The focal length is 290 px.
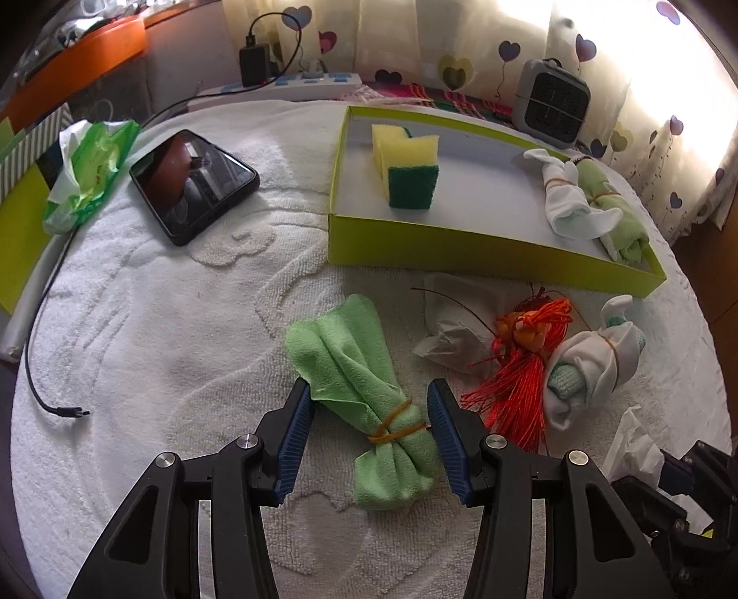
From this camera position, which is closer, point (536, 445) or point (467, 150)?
point (536, 445)

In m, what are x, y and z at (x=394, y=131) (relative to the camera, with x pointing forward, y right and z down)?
(0.182, 0.018, -0.121)

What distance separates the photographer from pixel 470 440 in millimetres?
75

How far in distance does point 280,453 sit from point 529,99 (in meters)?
0.47

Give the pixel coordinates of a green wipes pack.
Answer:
[90, 177]

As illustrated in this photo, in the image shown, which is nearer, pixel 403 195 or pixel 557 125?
pixel 403 195

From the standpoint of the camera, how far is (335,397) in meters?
0.11

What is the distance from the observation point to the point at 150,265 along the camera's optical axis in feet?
0.48

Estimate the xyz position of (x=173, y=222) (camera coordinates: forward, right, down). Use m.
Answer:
(0.156, -0.131, -0.053)

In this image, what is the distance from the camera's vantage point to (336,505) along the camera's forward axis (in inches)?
3.72

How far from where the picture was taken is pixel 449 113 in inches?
12.60

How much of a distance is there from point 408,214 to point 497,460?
0.488ft

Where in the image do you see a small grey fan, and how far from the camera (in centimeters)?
(551,104), 28.3 centimeters

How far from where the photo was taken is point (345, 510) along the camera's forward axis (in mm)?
94

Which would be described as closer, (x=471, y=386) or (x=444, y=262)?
(x=471, y=386)

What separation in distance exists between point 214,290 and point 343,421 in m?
0.10

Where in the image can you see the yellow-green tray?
(446, 247)

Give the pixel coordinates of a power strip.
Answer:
(306, 83)

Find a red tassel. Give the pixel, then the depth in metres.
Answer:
(521,392), 0.109 metres

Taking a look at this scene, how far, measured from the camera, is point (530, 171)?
0.23 metres

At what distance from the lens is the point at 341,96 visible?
31.4cm

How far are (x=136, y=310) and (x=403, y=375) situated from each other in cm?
15.7

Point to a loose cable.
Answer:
(27, 356)
